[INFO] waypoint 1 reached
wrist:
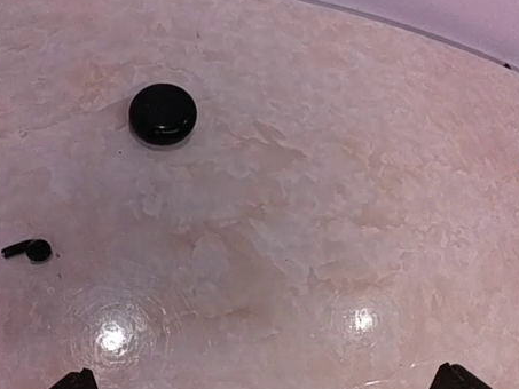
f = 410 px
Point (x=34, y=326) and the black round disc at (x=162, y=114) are 6.5 inches apart.
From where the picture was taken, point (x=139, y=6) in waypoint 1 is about 13.7 inches away.
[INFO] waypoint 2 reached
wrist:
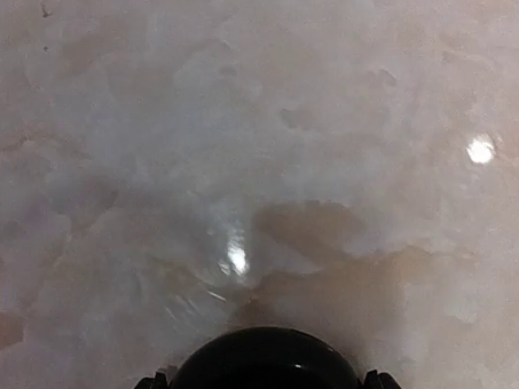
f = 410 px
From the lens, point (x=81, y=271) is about 4.2 inches away.
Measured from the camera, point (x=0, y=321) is 4.1 inches away.
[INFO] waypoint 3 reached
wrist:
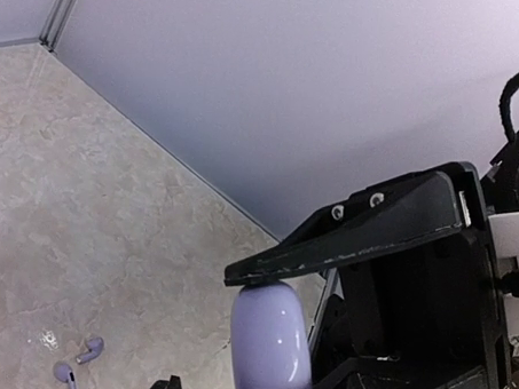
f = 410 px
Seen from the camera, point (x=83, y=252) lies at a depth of 16.6 inches.
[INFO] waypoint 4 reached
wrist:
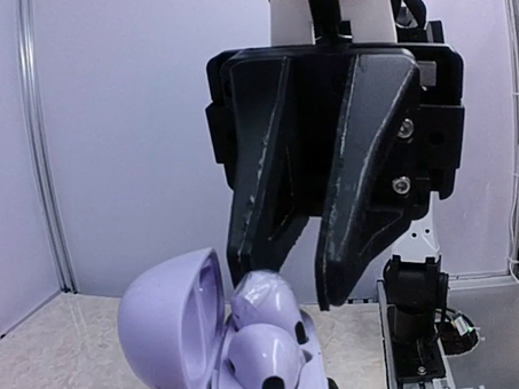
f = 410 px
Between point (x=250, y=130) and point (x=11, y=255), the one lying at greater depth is point (x=11, y=255).
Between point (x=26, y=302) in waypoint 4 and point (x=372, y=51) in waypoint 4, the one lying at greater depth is point (x=26, y=302) in waypoint 4.
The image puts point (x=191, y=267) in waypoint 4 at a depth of 3.2 inches.
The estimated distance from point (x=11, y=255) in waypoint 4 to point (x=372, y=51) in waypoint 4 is 34.3 inches.
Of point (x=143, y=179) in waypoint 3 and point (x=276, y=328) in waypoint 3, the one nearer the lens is point (x=276, y=328) in waypoint 3.
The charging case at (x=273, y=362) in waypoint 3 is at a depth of 3.9 inches.
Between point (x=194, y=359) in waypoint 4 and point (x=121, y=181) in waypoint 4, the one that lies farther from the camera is point (x=121, y=181) in waypoint 4.
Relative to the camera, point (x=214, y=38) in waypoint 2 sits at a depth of 4.6 inches.
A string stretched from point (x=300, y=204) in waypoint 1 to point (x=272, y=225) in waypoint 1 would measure 1.2 inches.
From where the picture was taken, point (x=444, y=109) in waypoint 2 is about 4.3 inches away.
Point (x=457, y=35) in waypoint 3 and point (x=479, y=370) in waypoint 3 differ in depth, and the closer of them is point (x=479, y=370) in waypoint 3.
